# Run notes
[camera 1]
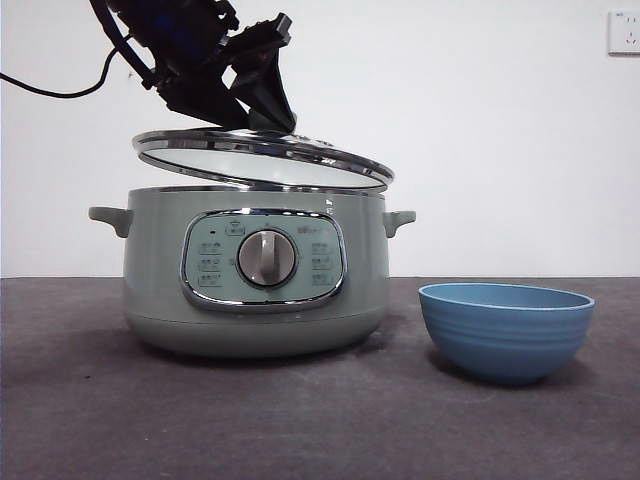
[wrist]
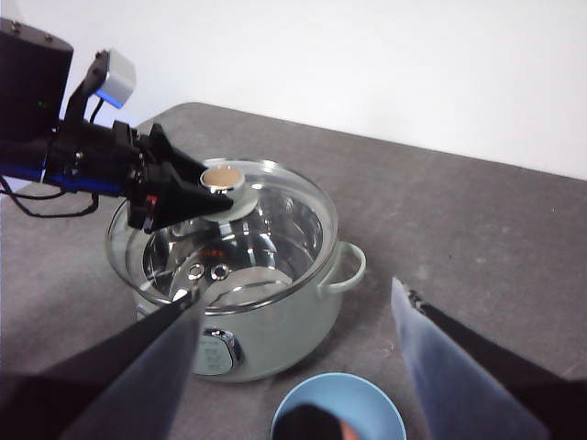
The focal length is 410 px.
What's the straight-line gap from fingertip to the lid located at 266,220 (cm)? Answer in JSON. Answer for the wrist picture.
{"estimate_cm": 42.1}

